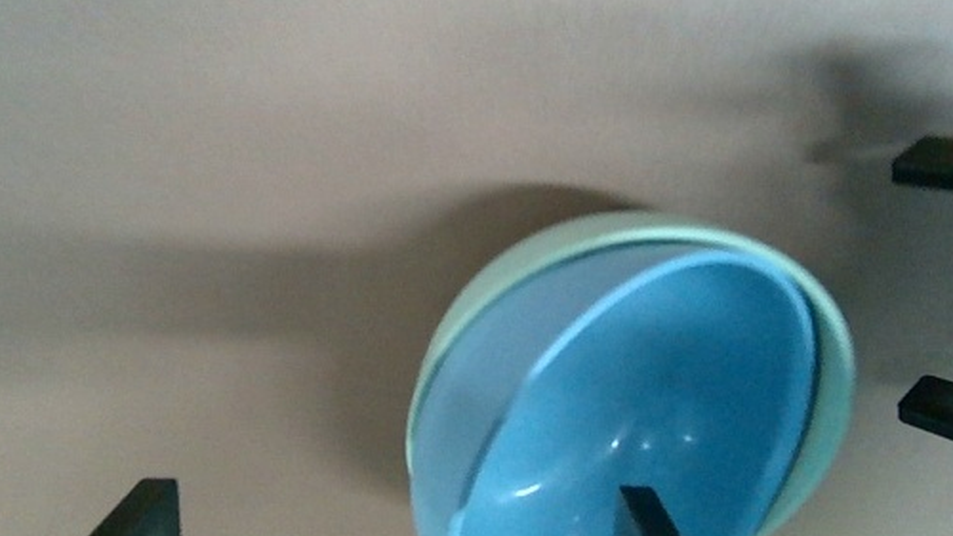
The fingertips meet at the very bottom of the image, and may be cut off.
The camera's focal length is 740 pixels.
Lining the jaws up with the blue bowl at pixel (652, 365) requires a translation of 8.1 cm right and 1.4 cm up.
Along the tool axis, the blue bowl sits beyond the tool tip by 8.8 cm.
